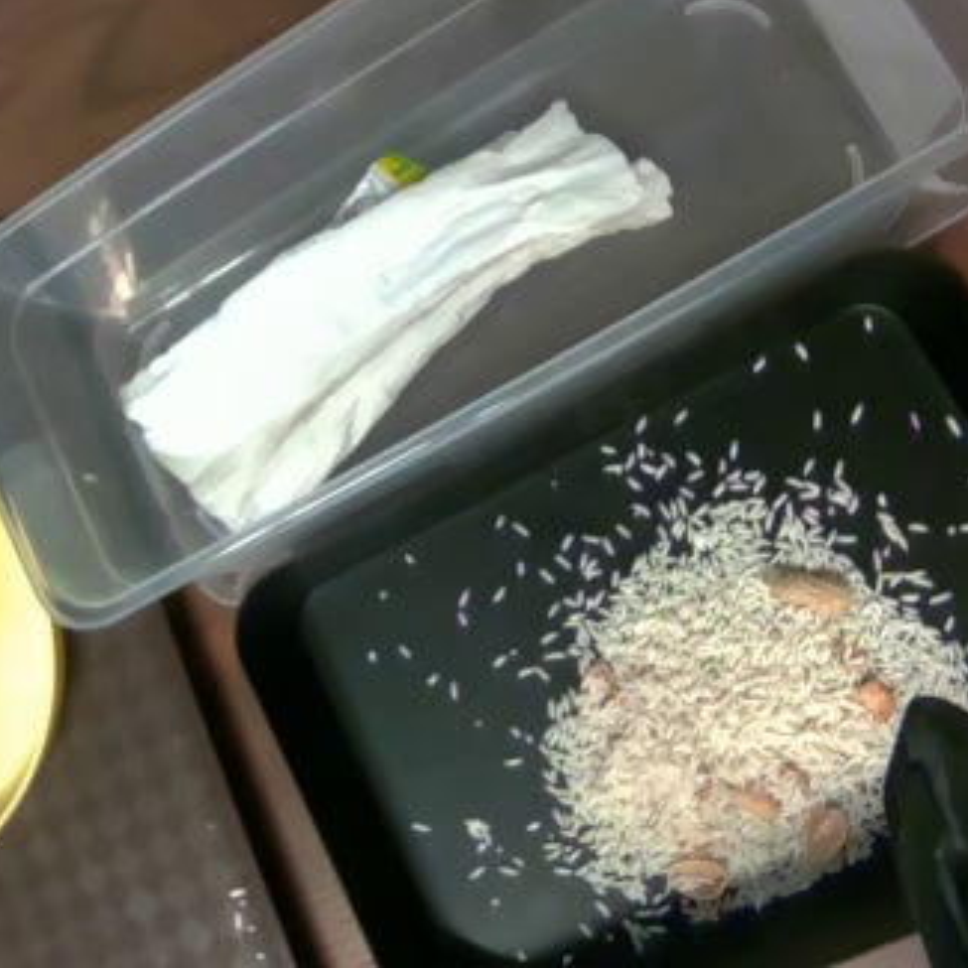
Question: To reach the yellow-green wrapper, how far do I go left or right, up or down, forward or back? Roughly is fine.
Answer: Move 0 centimeters left, 1 centimeter up and 28 centimeters forward.

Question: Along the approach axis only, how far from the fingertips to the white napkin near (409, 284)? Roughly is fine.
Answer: Roughly 26 centimeters ahead of the tips.

